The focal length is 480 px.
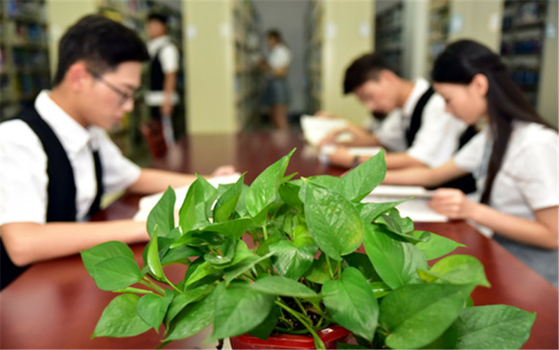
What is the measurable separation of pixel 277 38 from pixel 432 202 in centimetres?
609

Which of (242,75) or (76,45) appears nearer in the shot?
(76,45)

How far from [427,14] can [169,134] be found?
318cm

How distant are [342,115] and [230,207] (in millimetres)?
4233

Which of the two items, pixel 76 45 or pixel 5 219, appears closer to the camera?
pixel 5 219

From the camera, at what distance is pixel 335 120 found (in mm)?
2920

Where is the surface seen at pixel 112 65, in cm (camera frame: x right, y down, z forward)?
(-46, -30, 133)

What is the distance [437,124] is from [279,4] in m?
8.69

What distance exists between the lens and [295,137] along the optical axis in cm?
285

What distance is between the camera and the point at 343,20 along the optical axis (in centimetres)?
450

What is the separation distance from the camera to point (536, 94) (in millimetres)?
5410

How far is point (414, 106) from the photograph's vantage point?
2.38 meters

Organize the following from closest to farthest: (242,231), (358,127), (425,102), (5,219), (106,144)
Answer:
(242,231), (5,219), (106,144), (425,102), (358,127)

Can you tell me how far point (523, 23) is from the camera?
538cm

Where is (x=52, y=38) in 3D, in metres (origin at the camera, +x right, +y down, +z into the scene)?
(-2.01, -1.20, 4.27)

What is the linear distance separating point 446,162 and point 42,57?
4755 mm

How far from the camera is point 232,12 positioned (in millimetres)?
4543

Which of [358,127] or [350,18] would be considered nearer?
[358,127]

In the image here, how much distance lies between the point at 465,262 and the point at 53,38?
4591mm

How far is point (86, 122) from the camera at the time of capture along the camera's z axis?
1.41 metres

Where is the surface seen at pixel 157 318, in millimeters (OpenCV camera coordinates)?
(-104, 123, 413)

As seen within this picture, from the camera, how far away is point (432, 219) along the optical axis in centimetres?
117

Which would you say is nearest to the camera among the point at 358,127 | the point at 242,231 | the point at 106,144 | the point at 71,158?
the point at 242,231
